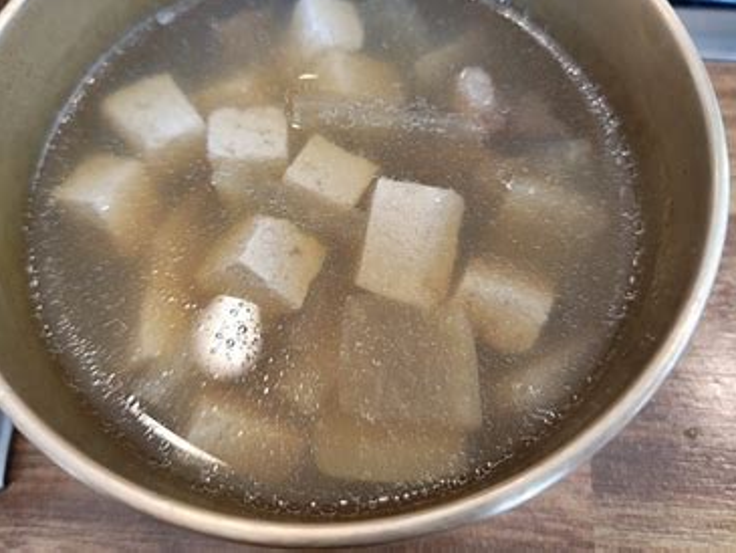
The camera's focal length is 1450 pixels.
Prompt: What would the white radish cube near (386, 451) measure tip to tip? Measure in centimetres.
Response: 3.0 cm

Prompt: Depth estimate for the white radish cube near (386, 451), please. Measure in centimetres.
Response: 28.2 cm

